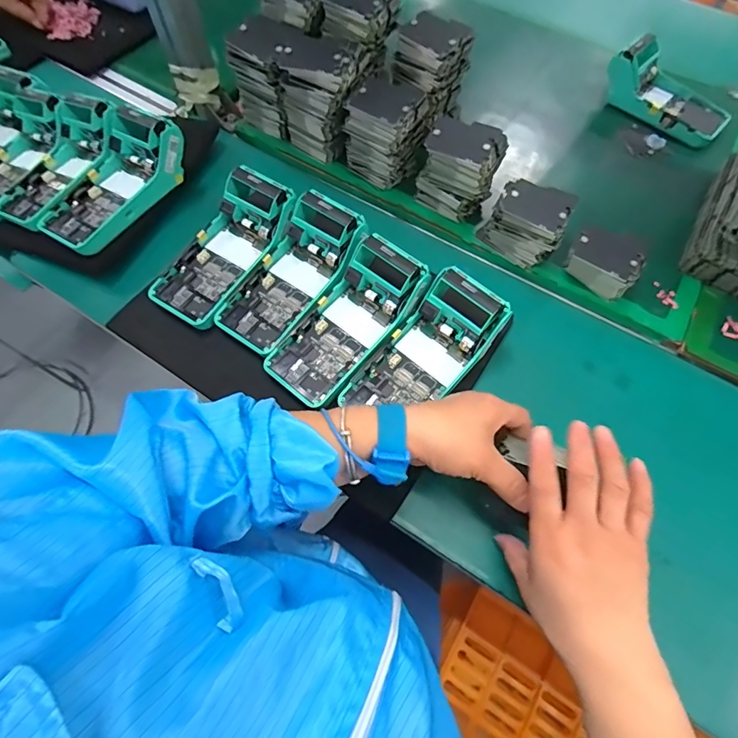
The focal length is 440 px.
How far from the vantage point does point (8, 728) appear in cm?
14.2

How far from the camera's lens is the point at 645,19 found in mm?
1427

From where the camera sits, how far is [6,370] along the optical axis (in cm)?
118.1

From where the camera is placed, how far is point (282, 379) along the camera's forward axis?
41.9 cm

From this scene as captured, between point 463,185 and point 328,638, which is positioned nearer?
point 328,638

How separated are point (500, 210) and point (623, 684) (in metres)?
0.39

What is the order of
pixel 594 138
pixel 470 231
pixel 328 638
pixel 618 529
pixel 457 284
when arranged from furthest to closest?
pixel 594 138 → pixel 470 231 → pixel 457 284 → pixel 618 529 → pixel 328 638

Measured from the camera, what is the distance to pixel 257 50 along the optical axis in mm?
455

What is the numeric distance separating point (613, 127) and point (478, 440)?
0.52 m

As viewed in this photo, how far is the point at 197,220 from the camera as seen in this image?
541 mm

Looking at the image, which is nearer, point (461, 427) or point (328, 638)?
point (328, 638)

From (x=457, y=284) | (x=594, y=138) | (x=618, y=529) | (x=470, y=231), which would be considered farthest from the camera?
(x=594, y=138)

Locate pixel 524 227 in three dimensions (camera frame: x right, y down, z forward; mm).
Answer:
(159, -145, 438)

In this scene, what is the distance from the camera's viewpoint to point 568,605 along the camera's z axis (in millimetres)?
283

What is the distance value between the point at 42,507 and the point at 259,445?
0.388ft

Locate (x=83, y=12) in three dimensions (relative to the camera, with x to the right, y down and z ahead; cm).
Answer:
(-46.4, -58.3, 70.8)

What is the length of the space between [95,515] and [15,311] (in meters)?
1.16

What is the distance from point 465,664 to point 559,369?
1.398 ft

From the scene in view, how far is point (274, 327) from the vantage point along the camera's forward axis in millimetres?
446

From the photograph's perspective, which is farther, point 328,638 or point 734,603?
point 734,603

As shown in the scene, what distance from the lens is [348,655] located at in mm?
234

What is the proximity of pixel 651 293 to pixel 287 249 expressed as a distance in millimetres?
399

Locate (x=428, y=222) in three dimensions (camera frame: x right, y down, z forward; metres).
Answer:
(0.071, -0.176, 0.514)
